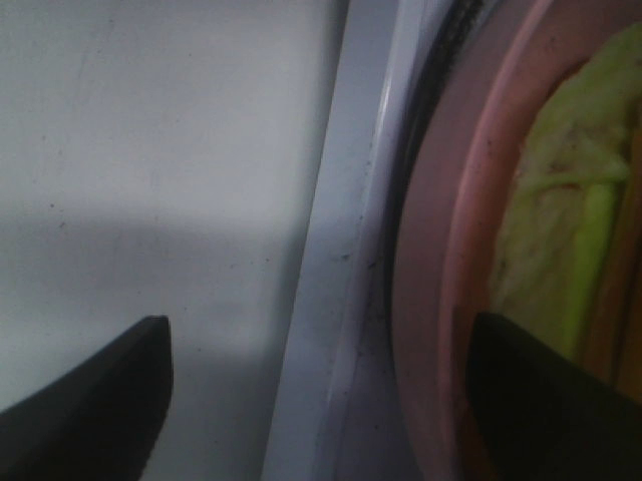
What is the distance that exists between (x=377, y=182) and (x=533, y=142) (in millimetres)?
43

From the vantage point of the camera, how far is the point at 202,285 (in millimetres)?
167

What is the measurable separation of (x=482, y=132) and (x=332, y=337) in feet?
0.233

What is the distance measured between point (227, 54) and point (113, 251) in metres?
0.070

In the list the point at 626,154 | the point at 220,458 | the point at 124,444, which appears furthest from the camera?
the point at 220,458

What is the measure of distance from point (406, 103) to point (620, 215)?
0.062 metres

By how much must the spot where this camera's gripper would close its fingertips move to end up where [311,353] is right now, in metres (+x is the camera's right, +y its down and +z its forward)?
(-0.003, 0.008, 0.028)

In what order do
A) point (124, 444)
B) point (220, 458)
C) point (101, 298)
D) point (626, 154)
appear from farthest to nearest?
point (220, 458)
point (101, 298)
point (626, 154)
point (124, 444)

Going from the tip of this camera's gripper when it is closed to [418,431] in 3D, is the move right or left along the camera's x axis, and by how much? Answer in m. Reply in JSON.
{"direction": "right", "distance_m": 0.022}

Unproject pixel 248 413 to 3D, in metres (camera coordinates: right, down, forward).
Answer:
(-0.026, 0.070, 0.183)

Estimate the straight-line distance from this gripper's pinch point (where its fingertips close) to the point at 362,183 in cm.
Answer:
4.6

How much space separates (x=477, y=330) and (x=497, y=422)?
2.0cm

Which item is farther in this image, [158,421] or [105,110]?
[105,110]

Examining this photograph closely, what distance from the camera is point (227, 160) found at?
0.165m

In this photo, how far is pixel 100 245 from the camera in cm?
15.1

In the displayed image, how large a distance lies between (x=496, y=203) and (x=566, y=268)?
0.024 m

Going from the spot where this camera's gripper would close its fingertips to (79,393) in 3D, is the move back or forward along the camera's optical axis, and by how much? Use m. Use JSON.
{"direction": "back", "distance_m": 0.039}

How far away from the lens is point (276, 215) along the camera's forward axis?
17.6 cm

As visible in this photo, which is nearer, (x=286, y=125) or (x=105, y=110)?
(x=105, y=110)

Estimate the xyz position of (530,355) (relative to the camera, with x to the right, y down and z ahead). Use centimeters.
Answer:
(4.0, 2.5, 9.6)

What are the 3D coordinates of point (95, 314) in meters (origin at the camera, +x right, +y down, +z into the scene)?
(-0.068, 0.028, 0.153)

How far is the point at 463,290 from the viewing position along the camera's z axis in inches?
4.96

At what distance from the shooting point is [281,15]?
0.165 m

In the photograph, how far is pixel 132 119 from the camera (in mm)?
149

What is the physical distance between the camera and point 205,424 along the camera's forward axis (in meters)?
0.176

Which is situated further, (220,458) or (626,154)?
(220,458)

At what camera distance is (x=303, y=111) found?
17.4 cm
